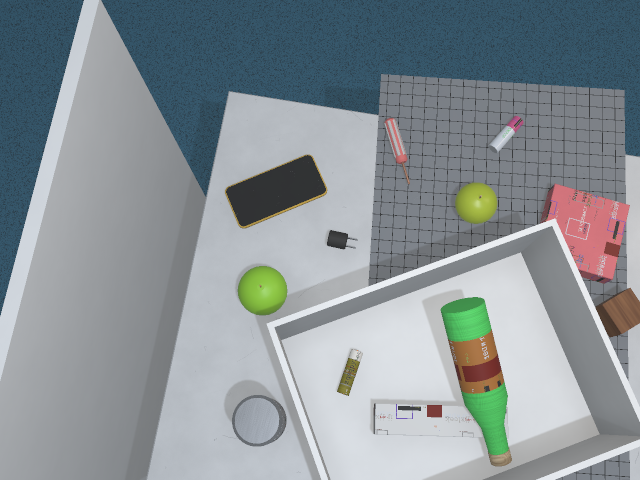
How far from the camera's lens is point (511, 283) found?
3.852 ft

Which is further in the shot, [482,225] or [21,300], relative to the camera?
[482,225]

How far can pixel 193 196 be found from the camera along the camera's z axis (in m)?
1.83

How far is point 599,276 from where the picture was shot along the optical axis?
114.6 centimetres

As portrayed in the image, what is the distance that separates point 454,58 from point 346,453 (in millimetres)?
1285

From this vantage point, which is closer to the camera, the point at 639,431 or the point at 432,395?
the point at 639,431

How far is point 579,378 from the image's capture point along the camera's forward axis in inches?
44.30

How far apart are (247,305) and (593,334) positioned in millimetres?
472

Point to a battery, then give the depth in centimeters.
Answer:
[506, 134], 121.1 centimeters

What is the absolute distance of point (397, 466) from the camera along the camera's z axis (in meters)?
1.12

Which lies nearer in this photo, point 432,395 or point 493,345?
point 493,345

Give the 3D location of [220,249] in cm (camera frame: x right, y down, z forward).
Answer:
(-15.2, 1.4, 119.3)

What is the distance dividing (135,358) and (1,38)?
1.07 m

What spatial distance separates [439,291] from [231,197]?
347 mm

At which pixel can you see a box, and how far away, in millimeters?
(588, 229), 1157 millimeters

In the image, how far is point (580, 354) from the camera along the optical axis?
108.7 centimetres

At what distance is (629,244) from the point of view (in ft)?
3.91

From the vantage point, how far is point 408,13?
6.934 ft

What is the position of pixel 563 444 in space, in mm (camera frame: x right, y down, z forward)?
(349, 293, 1121)
